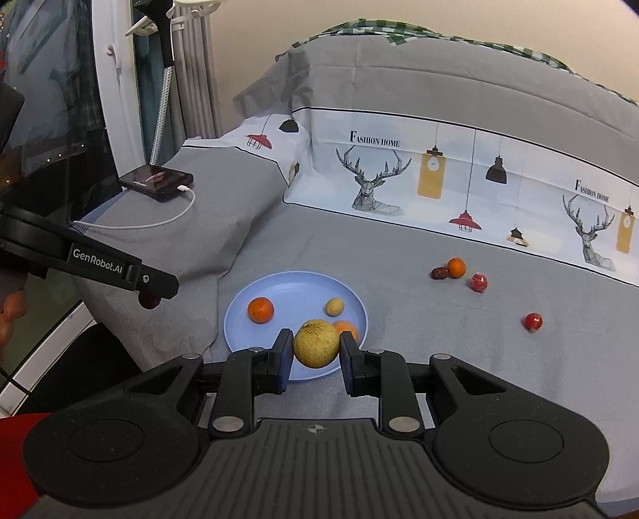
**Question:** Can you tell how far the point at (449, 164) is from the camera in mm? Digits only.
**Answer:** 655

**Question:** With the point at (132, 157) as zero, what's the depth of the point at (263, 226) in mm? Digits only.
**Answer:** -350

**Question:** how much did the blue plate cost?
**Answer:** Can't tell from the photo.

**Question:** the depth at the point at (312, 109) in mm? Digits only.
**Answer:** 711

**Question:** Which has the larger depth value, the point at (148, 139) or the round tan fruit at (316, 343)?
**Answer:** point at (148, 139)

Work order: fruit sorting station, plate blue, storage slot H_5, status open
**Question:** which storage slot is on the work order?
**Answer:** The work order lists storage slot H_5.

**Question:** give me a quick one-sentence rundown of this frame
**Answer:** A black gripper holds a round yellowish-brown fruit over a blue plate with smaller fruit, on a grey cloth with a deer-and-lamp print strip and a few more small fruits to the right.

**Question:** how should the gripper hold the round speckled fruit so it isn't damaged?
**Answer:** Gently, with light even pressure.

